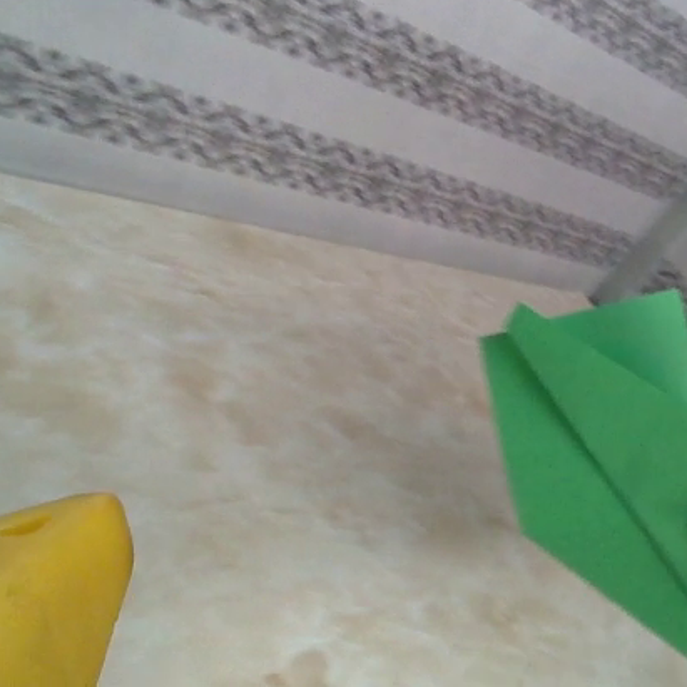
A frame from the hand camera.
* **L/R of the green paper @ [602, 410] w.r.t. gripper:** right
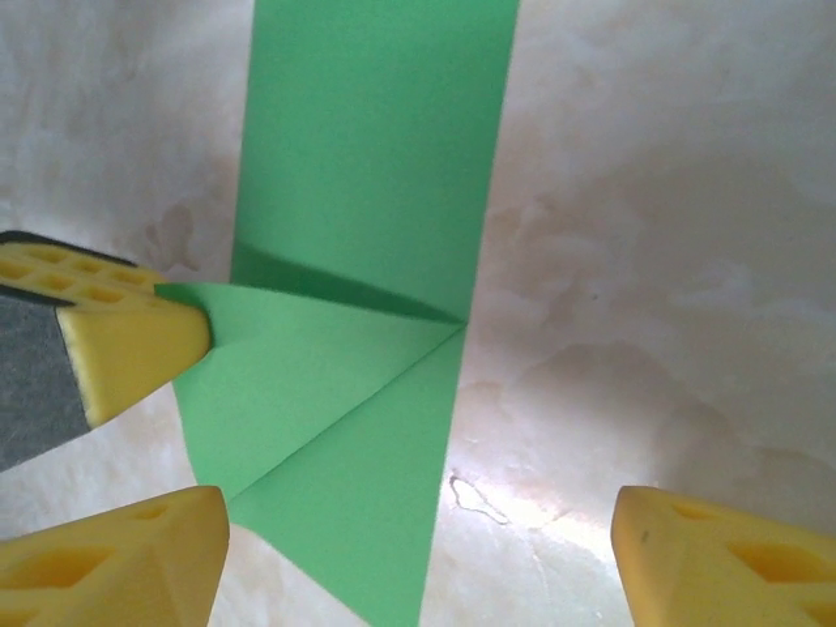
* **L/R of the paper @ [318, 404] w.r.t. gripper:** left
